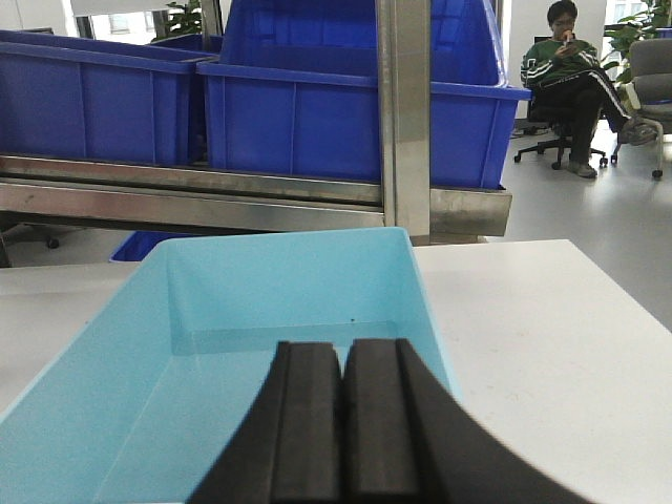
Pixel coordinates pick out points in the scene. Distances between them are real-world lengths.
Give an estimate of the distance between point x=167, y=327 and point x=180, y=455. A rough figure will do.
Answer: 6 inches
Is point x=286, y=218 more remote from the camera than point x=180, y=455? True or false?
Answer: True
What depth would a depth sensor at the camera report for point x=578, y=277? A rough figure will do.
Answer: 23 inches
